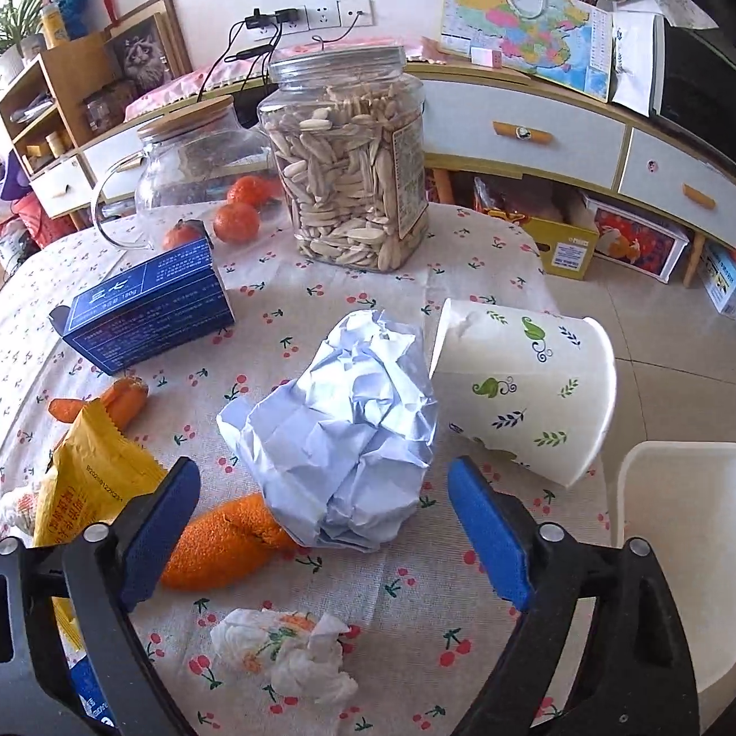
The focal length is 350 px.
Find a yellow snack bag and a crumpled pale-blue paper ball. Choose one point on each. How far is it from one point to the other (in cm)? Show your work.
Yellow snack bag: at (93, 482), depth ≈ 14.0 cm
Crumpled pale-blue paper ball: at (348, 431), depth ≈ 12.8 cm
Difference in the image plane ≈ 12.9 cm
Depth difference = 14.0 - 12.8 = 1.2 cm
Distance = √(difference in the image plane² + depth difference²) = √(12.9² + 1.2²) = 13.0 cm
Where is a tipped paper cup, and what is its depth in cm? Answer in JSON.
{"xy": [523, 391], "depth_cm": 12.0}
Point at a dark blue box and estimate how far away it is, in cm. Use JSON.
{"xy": [150, 309], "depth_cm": 18.5}
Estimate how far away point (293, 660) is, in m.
0.090
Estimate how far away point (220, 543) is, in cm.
12.6
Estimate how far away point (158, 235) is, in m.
0.266
